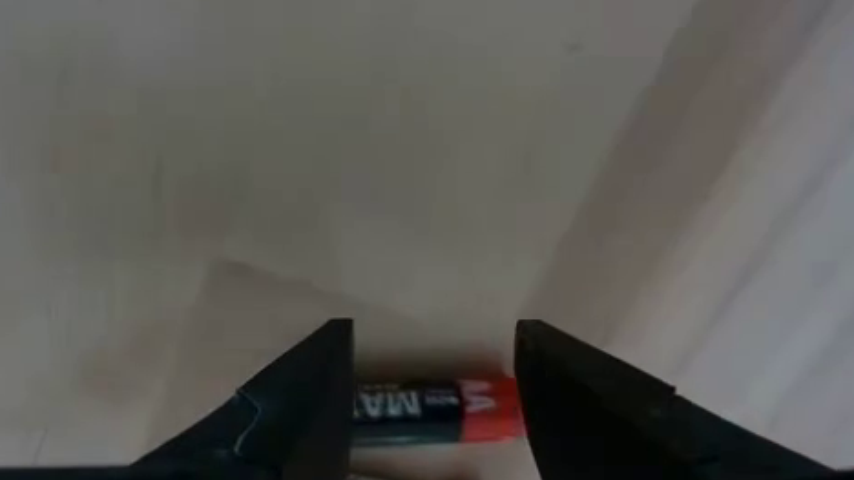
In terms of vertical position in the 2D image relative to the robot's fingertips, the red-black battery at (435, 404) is further down.
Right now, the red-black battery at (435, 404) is 2.3 cm from the gripper tips.
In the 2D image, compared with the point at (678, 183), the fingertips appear lower.
